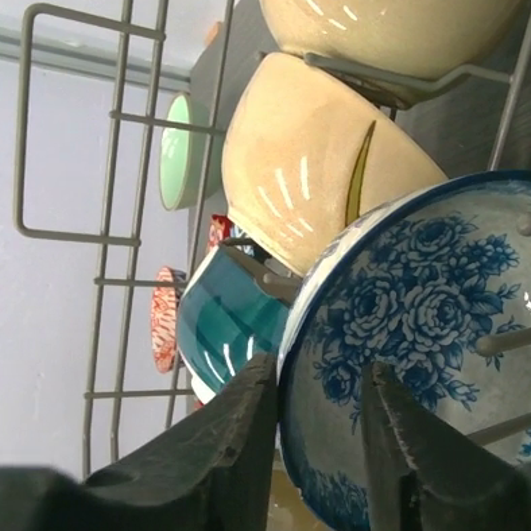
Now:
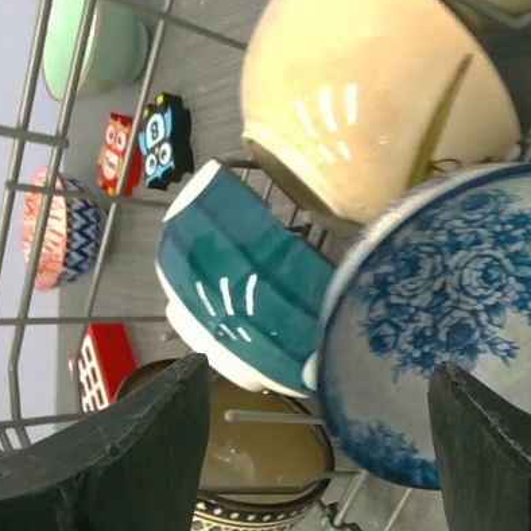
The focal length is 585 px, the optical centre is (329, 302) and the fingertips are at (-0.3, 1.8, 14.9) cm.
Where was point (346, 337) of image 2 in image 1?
[304, 379]
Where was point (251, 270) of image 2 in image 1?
[241, 333]
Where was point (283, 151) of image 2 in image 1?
[253, 228]
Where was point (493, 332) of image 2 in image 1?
[452, 375]
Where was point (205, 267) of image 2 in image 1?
[207, 337]
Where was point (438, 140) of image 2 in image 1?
[360, 198]
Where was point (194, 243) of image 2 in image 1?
[198, 316]
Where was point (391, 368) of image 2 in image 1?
[349, 417]
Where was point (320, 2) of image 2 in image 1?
[263, 102]
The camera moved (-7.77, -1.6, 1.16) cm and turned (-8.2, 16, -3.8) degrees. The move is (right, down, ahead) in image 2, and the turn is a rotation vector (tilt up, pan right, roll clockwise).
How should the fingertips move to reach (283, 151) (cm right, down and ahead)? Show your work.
Match in image 1: (253, 228)
Lens distortion: small
With the camera's turn undone = (253, 228) rotated by (8.2, -16, 3.8) degrees = (79, 119)
Parallax in x = 79 - 283 = -204 px
Pixels from centre = 79 - 329 = -250 px
Depth = (focal length * move right - pixels from centre * move ahead) / parallax = (585 * (-7.77) - (-250) * 1.16) / (-204) = (-4545.45 - (-290)) / (-204) = -4255.45 / (-204) = 20.9 cm
Right of the camera = (x - centre x) * depth / focal length = (283 - 329) * 20.9 / 585 = -1.6 cm
Down from the camera = (y - centre y) * depth / focal length = (151 - 302) * 20.9 / 585 = -5.4 cm
From the fingertips = (right, down, depth) - fingertips = (-1.6, -5.4, 20.9) - (-0.3, 1.8, 14.9) = (-1.3, -7.2, 6.0) cm
Between the fingers? no
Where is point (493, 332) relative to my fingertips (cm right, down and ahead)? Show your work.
Match in image 1: (452, 375)
Lens distortion: small
With the camera's turn undone = (452, 375) rotated by (8.2, -16, 3.8) degrees = (284, 292)
Parallax in x = 284 - 493 = -209 px
Pixels from centre = 284 - 329 = -45 px
Depth = (focal length * move right - pixels from centre * move ahead) / parallax = (585 * (-7.77) - (-45) * 1.16) / (-209) = (-4545.45 - (-52.2)) / (-209) = -4493.25 / (-209) = 21.5 cm
Right of the camera = (x - centre x) * depth / focal length = (493 - 329) * 21.5 / 585 = 6.0 cm
Down from the camera = (y - centre y) * depth / focal length = (332 - 302) * 21.5 / 585 = 1.1 cm
From the fingertips = (right, down, depth) - fingertips = (6.0, 1.1, 21.5) - (-0.3, 1.8, 14.9) = (6.3, -0.7, 6.6) cm
Between the fingers? no
